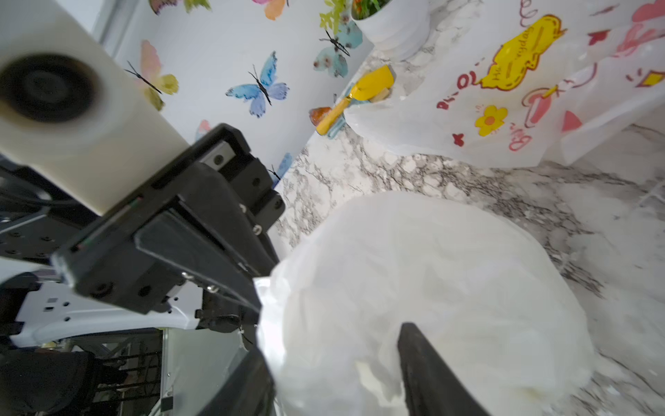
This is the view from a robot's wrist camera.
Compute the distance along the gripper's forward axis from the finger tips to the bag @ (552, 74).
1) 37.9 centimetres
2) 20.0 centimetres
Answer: 2)
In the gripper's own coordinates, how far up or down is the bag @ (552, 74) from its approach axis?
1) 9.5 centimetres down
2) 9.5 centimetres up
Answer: 2)
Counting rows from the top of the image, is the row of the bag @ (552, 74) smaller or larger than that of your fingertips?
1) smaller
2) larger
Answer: 1)
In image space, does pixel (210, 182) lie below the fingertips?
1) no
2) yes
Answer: 1)
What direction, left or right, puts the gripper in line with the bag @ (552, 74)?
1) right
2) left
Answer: 1)
